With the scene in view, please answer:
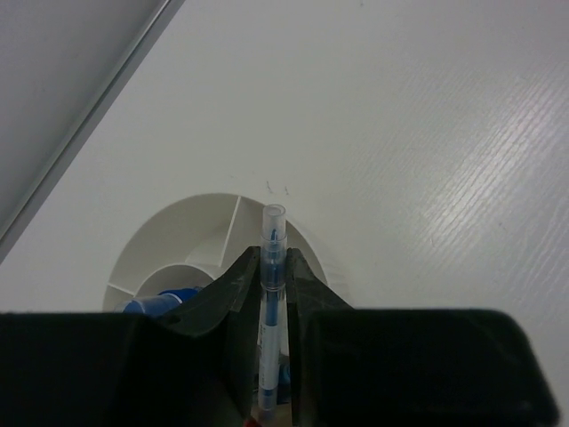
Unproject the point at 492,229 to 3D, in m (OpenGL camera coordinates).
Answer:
(0.140, -0.008, -0.236)

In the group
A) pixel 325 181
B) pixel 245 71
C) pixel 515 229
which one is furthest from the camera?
pixel 245 71

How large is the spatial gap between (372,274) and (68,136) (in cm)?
38.4

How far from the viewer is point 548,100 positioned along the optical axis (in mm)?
239

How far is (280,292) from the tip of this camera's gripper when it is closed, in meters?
0.023

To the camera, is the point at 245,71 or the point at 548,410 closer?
the point at 548,410

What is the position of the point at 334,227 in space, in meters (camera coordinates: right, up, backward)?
(0.037, -0.007, -0.271)

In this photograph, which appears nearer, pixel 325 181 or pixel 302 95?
pixel 325 181

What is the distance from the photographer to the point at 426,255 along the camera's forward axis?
0.807 ft

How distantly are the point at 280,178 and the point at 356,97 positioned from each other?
9.1cm

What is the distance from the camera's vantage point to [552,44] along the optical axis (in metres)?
0.245

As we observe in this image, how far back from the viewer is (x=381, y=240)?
257mm

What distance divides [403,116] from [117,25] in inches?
13.22

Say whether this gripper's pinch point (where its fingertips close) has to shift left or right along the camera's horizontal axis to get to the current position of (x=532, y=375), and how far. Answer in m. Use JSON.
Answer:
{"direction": "right", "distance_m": 0.028}

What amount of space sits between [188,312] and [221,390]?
19 mm

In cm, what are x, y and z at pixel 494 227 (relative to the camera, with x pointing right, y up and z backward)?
(14.2, -0.6, -23.5)

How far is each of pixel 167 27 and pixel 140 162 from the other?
151 millimetres

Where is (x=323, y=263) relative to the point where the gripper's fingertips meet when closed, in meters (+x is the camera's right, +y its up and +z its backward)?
(0.034, -0.019, -0.119)

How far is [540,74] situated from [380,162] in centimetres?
12.6

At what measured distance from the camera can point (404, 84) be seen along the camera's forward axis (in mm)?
274

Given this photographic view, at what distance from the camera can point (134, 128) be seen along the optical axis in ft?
1.160

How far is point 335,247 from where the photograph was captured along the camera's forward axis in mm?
267

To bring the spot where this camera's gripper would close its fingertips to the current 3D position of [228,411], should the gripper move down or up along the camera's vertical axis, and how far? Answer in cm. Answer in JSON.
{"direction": "down", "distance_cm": 2.9}

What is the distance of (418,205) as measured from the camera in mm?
254

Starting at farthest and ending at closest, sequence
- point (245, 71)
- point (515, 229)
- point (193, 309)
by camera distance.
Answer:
point (245, 71) > point (515, 229) > point (193, 309)

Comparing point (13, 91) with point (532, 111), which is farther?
point (13, 91)

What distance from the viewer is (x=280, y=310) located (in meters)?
0.132
